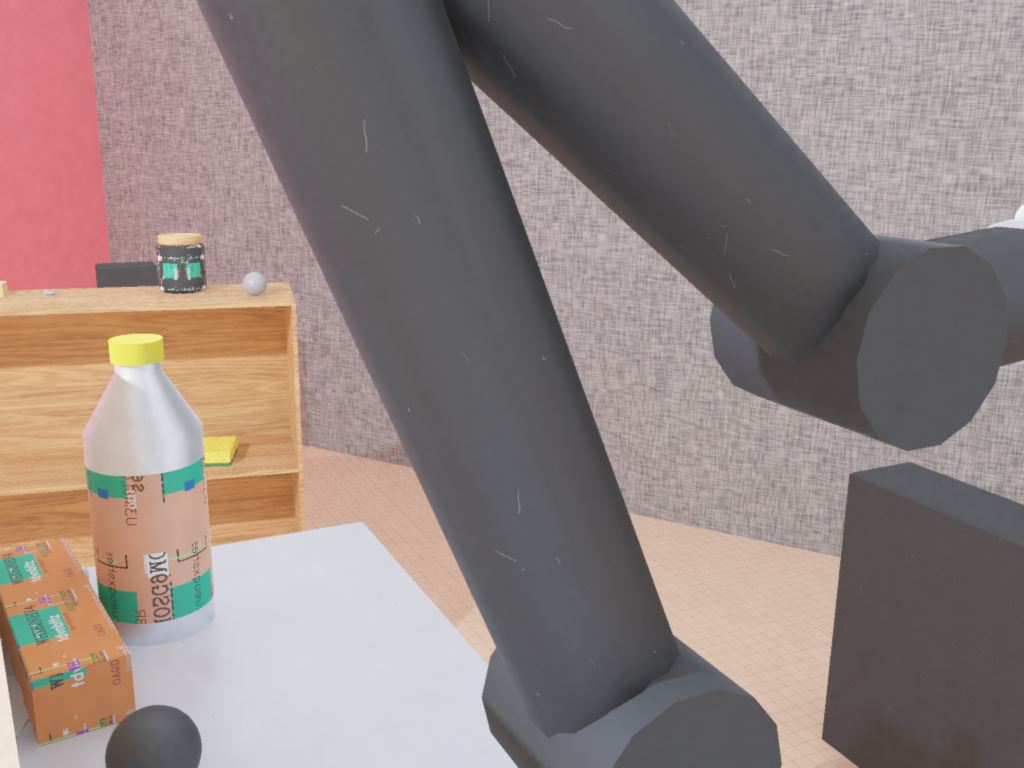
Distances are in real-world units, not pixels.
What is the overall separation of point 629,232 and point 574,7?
2867 mm

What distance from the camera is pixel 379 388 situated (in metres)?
0.239

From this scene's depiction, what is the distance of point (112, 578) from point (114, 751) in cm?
16.3

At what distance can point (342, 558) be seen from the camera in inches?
28.34

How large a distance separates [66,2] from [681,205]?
4.310 m

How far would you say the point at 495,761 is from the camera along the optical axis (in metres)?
0.491

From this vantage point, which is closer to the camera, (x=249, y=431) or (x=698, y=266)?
(x=698, y=266)

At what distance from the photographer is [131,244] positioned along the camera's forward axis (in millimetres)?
4140

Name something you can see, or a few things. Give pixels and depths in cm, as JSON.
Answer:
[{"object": "bottle", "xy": [148, 500], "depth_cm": 57.3}]

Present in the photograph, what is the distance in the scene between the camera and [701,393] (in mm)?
3037

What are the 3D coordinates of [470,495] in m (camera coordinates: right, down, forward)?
(-0.010, 0.027, 0.237)

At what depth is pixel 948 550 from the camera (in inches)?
67.06

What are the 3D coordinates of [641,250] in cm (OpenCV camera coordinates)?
(40.1, -41.4, 303.2)

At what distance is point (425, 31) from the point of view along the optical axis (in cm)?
20.1

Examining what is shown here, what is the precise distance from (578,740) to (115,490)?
0.394 m

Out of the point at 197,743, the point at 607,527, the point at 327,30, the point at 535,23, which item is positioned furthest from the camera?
the point at 197,743

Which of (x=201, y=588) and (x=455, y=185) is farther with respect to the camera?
(x=201, y=588)

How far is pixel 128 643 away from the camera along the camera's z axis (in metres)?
0.595
